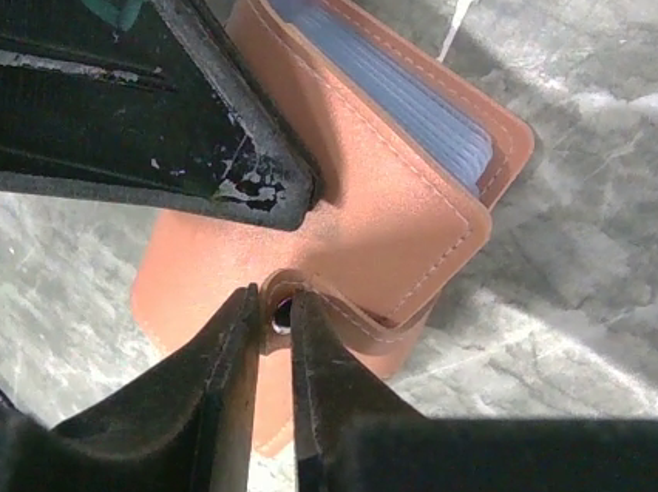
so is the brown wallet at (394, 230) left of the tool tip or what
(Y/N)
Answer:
N
